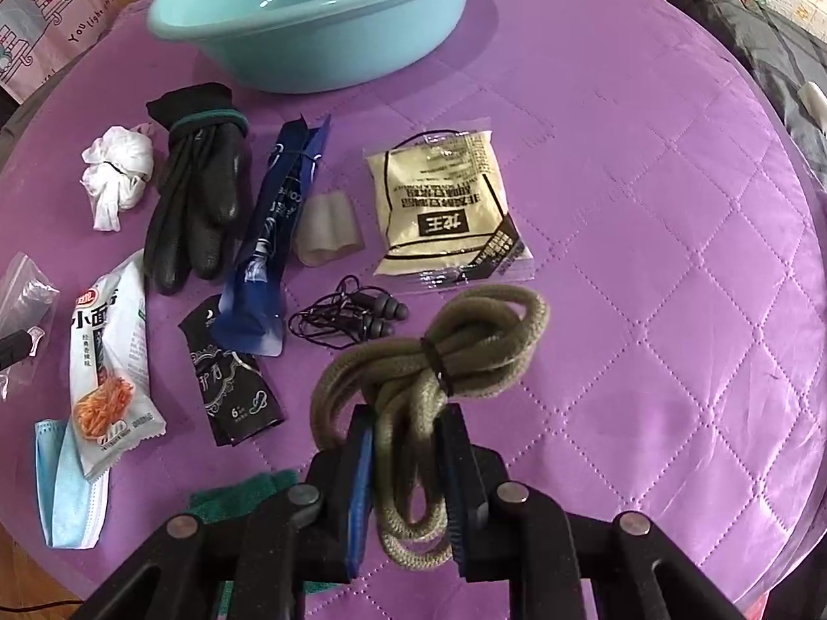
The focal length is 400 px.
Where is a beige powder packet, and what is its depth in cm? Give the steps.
Position in the image: (441, 191)
Endpoints: (376, 212), (504, 193)
Apparent span = √((504 - 376)² + (212 - 193)²) = 129 px
Physical span ≈ 6.7 cm
Depth = focal length × physical span / apparent span = 400 × 6.7 / 129 = 20.8 cm
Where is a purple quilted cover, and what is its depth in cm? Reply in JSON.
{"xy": [714, 380], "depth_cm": 16.2}
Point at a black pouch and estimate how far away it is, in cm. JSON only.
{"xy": [241, 404], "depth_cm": 17.3}
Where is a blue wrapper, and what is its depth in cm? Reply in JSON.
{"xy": [248, 324], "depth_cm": 18.9}
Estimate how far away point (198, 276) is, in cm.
20.4
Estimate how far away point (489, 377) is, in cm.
11.0
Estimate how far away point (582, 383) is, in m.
0.174
